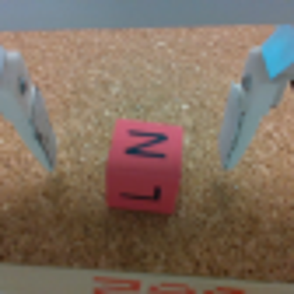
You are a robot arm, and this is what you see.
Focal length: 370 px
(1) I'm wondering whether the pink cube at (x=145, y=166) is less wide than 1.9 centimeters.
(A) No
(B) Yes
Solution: A
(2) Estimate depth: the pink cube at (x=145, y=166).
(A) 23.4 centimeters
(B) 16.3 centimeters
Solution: B
